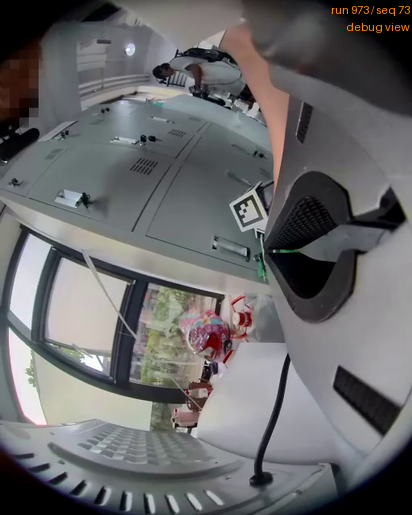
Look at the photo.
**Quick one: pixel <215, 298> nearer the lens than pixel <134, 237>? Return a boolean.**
False

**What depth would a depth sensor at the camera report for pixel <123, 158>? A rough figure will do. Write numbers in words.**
Twenty-seven centimetres

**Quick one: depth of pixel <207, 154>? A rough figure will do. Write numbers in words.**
Thirty-eight centimetres

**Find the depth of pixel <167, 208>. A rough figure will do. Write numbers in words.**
Twenty-seven centimetres

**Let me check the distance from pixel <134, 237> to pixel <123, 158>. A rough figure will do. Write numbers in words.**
Twenty-eight centimetres

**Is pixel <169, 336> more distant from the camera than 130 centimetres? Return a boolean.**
False

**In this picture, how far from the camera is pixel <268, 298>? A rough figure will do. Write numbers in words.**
Fifty centimetres

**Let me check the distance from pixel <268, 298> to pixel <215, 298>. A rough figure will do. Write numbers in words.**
Fifty-three centimetres

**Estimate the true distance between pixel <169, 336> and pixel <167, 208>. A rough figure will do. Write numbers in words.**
Ninety-four centimetres

